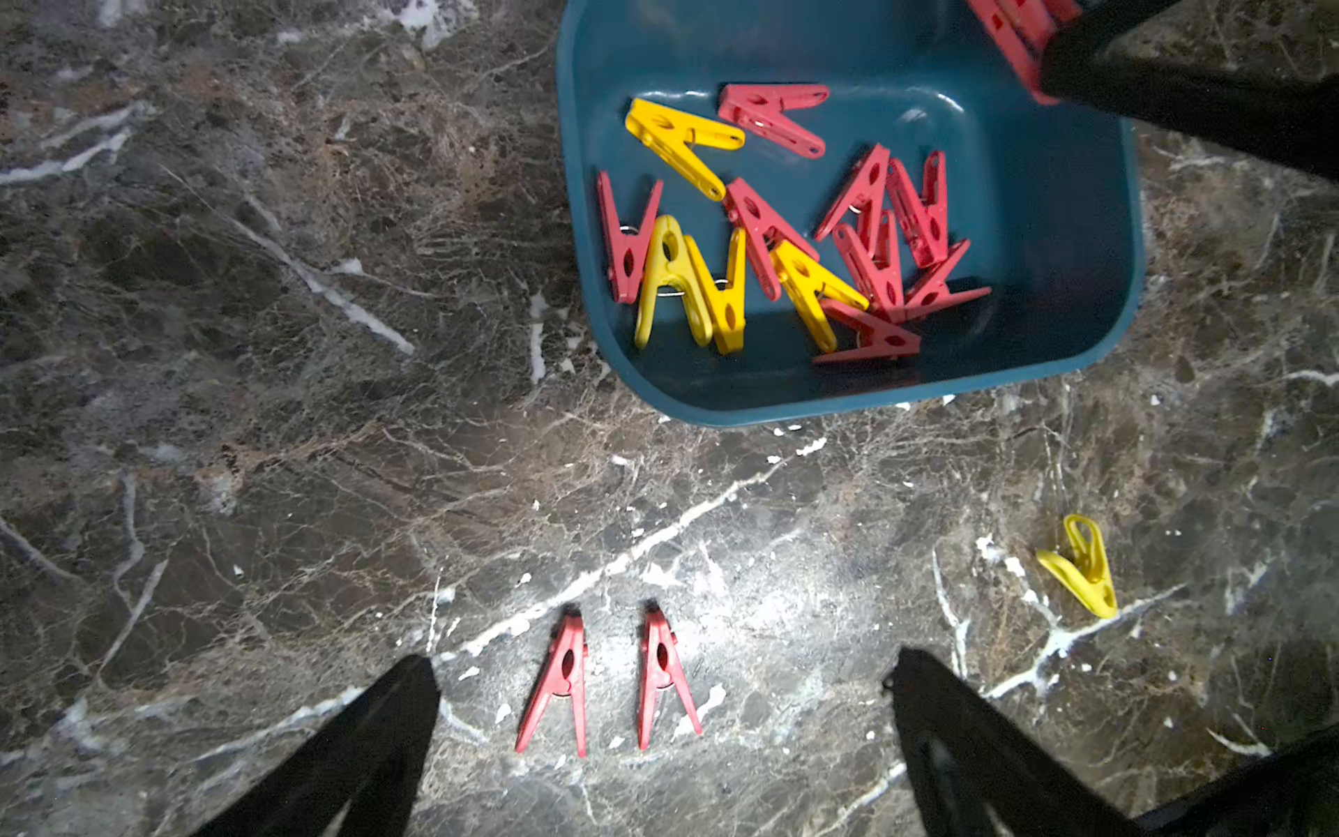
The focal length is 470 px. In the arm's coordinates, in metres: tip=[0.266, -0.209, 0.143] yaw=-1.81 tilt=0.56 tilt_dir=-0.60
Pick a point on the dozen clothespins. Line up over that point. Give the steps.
Dozen clothespins: pixel (782, 238)
Going straight down, the gripper lands at: (599, 535)
Error right in the image ≈ 0.087 m
Error up in the image ≈ 0.132 m
Image right, in the arm's axes = (cos(yaw), sin(yaw)) = (cos(-1.81), sin(-1.81)) = (-0.237, -0.972)
Image up, in the arm's axes = (-sin(yaw), cos(yaw)) = (0.972, -0.237)
Move = error right · image right + error up · image up = 0.087 · (-0.237, -0.972) + 0.132 · (0.972, -0.237) = (0.108, -0.116) m
New position = tip + move = (0.266, -0.209) + (0.108, -0.116) = (0.374, -0.325) m
Length of the move = √(0.108² + (-0.116)²) = 0.158 m
Lined up before the move (within 0.02 m)? 0.158 ≥ 0.02, so no
